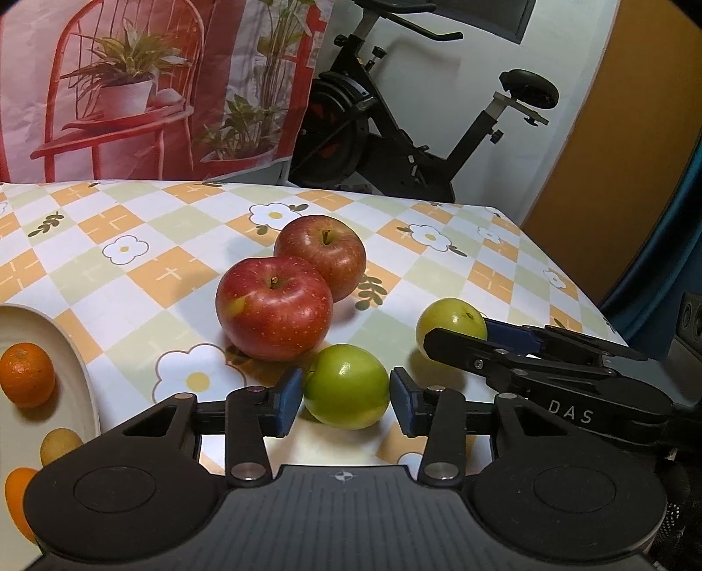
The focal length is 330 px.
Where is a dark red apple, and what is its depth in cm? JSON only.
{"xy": [274, 304], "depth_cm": 16.2}
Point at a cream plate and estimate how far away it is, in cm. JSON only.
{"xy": [71, 407], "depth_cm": 12.5}
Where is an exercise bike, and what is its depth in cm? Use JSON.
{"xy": [337, 145], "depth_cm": 120.2}
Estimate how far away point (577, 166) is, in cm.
59.3
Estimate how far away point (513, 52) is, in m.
0.892
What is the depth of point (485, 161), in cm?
119.8
